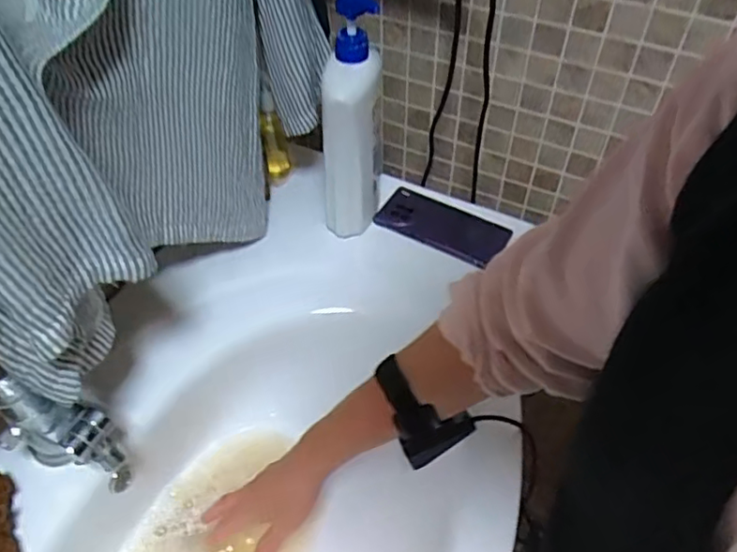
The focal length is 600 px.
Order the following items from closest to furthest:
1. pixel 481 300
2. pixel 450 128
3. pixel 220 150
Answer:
1. pixel 481 300
2. pixel 220 150
3. pixel 450 128

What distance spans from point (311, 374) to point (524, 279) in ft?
1.362

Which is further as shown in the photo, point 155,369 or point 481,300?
point 155,369

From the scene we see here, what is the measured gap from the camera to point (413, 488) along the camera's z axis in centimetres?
59.5

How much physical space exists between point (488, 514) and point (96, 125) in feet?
1.641

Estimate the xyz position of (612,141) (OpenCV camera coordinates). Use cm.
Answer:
(32.9, -18.2, 81.6)

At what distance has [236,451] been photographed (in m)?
0.732

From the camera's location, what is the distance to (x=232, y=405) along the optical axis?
0.730m

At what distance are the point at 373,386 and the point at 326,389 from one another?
22.7 cm

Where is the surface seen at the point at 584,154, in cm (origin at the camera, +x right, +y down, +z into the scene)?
(30.1, -16.9, 84.3)

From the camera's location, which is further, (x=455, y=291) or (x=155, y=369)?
(x=155, y=369)

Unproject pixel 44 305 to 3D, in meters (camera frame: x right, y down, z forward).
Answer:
(-0.220, 0.020, 0.411)

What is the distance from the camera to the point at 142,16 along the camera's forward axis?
0.554 meters

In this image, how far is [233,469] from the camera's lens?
0.723 m

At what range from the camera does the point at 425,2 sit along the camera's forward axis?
828 millimetres

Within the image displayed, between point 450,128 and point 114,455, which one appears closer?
point 114,455

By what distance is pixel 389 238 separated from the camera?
2.580ft

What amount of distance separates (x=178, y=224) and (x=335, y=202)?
201mm

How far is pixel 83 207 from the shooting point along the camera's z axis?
41.2 centimetres

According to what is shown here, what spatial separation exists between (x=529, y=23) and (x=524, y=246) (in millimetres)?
443

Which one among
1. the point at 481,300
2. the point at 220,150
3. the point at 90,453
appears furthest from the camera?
the point at 220,150

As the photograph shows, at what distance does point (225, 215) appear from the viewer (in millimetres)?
715

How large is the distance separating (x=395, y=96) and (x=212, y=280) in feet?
1.325
